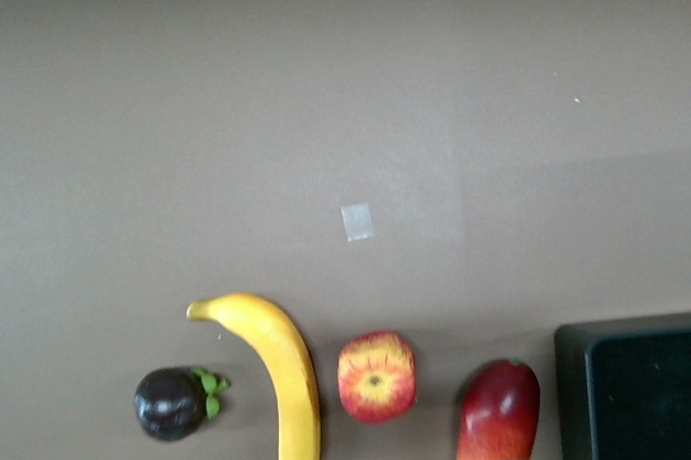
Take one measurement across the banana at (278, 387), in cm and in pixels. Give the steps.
Actual size ~ 16.0 cm
Opposite edges: (226, 295), (319, 457)
Size in pixels = sqrt((319 - 226)**2 + (457 - 295)**2) = 187 px
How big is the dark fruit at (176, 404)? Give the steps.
Actual size ~ 6.5 cm
Opposite edges: (135, 404), (218, 404)
Size in pixels = 218 - 135 = 83 px
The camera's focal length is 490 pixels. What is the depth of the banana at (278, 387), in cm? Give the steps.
Depth = focal length * actual size / size in pixels = 490 * 16.0 / 187 = 41.9 cm
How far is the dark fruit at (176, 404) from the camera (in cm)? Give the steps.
Depth = focal length * actual size / size in pixels = 490 * 6.5 / 83 = 38.4 cm
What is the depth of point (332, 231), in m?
0.43
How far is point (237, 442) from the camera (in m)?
0.45
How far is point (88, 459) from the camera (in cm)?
45.2
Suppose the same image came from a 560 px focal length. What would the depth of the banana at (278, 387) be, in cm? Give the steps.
Depth = focal length * actual size / size in pixels = 560 * 16.0 / 187 = 47.9 cm
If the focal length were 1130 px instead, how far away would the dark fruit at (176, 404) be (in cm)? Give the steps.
Depth = focal length * actual size / size in pixels = 1130 * 6.5 / 83 = 88.5 cm
